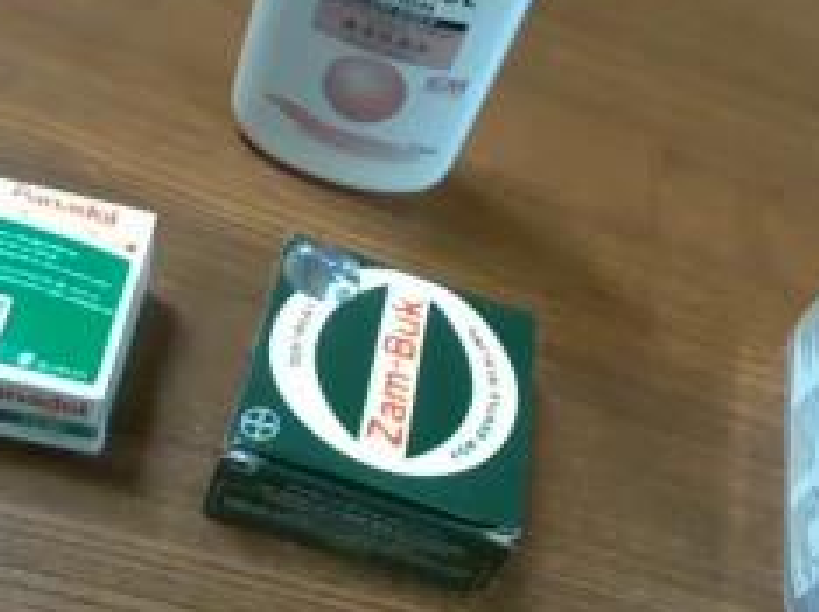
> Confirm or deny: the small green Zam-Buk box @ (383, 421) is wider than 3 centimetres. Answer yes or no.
Yes.
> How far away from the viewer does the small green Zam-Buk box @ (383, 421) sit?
~23.3 centimetres.
